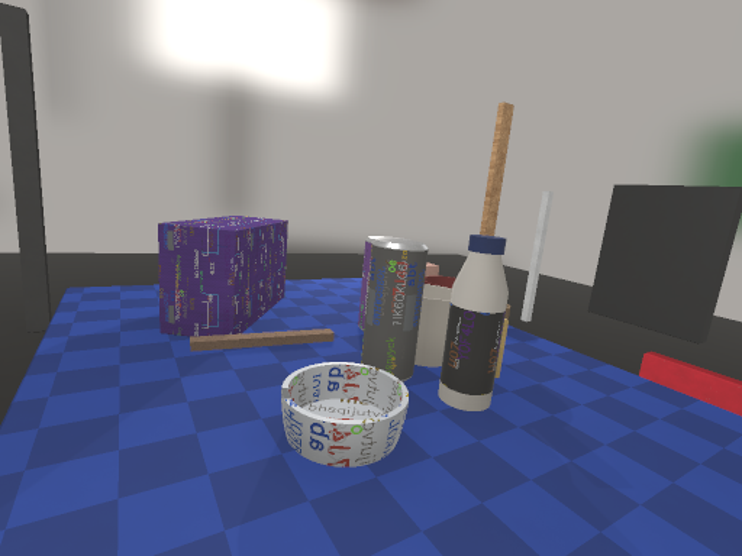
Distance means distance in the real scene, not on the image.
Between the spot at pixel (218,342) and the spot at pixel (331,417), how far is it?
18 cm

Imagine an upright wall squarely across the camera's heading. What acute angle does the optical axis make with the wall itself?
78°

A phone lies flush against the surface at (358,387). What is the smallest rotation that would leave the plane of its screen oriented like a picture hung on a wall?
9°

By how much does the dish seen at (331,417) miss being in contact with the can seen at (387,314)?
4 cm

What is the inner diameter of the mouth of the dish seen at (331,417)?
8 cm

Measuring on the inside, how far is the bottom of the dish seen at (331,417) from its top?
3 cm

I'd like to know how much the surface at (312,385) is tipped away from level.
83°

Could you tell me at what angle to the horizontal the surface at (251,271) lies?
90°

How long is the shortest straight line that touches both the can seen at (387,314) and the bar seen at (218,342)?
7 cm

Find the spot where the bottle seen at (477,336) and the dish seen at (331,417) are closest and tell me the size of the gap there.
6 cm

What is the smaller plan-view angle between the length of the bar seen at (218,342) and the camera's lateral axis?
24°

